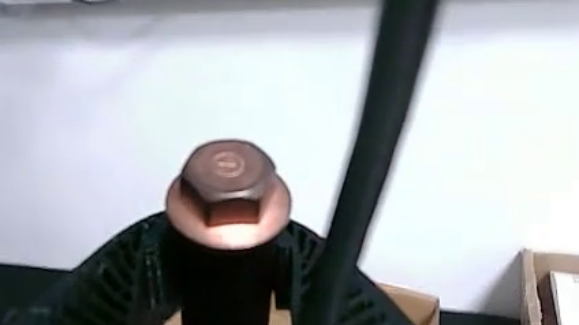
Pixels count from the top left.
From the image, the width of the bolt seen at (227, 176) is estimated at 17 mm.
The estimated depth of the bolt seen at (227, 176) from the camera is 114 mm.
